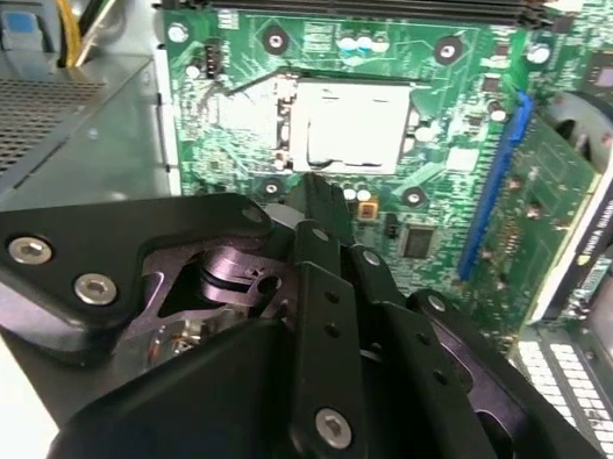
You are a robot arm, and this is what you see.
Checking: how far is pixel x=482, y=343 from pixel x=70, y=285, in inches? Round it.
Approximately 4 in.

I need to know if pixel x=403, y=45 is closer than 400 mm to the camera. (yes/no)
Yes.

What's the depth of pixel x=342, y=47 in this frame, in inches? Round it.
Approximately 8 in.

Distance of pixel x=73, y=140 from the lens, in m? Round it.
Approximately 0.14 m.

